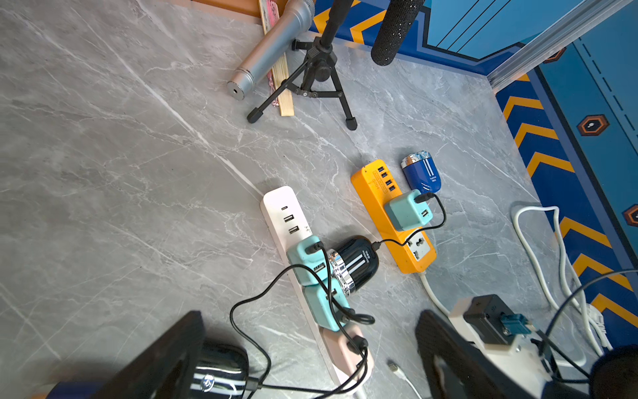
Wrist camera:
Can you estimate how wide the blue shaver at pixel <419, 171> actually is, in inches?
It measures about 2.1in.

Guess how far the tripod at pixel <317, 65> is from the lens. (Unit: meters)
It's roughly 0.278m from the lens.

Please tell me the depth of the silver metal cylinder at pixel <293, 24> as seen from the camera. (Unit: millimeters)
Depth: 348mm.

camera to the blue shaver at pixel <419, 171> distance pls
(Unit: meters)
I'd estimate 0.367m.

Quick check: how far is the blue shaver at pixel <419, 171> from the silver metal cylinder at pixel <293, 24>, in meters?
0.296m or so.

